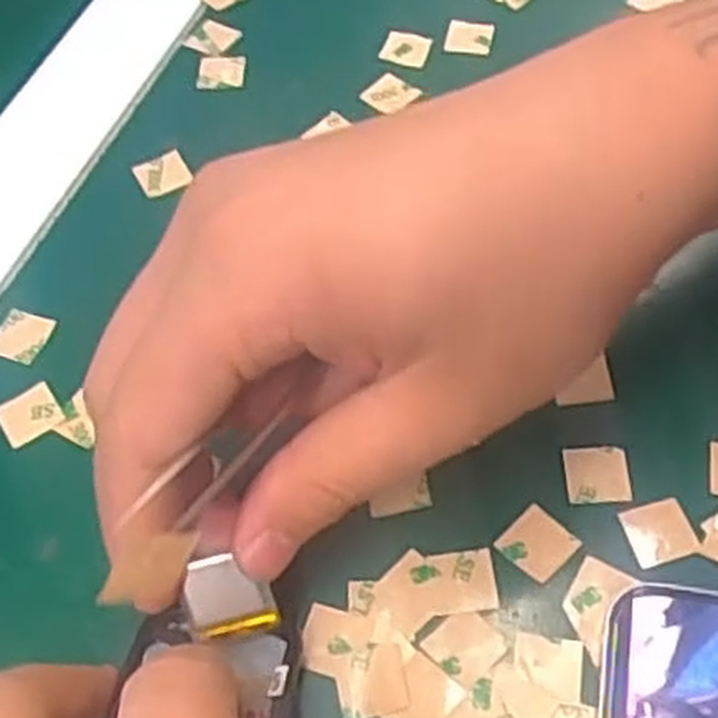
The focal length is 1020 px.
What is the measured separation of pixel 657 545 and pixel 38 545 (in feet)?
0.49

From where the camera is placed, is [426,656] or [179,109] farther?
[179,109]

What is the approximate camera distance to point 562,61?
0.708 feet

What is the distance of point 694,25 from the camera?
208 mm

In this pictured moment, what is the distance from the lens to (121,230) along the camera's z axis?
12.24 inches

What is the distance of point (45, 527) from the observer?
0.825 ft

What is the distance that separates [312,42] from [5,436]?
172mm

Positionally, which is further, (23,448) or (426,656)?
(23,448)

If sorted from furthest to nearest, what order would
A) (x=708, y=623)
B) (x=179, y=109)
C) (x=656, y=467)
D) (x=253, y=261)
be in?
(x=179, y=109)
(x=656, y=467)
(x=708, y=623)
(x=253, y=261)

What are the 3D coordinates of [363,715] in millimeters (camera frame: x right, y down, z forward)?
(1, 78, 220)

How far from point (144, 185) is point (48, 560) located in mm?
127

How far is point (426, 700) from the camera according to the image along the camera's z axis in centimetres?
22.0

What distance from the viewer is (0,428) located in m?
0.27

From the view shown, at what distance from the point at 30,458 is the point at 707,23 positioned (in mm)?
190

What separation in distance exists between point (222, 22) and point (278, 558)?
0.738 ft

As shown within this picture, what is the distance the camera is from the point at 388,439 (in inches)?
7.80

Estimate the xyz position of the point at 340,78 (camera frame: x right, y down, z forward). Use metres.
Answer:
(-0.006, -0.093, 0.339)

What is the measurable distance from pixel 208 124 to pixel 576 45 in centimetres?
14.9

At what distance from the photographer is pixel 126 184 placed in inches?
12.59

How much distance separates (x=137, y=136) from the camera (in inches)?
13.05

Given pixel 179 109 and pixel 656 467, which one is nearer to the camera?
pixel 656 467

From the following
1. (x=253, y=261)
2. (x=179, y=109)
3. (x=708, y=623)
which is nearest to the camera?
(x=253, y=261)

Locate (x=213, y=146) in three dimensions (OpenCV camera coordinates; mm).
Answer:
(-46, -68, 328)
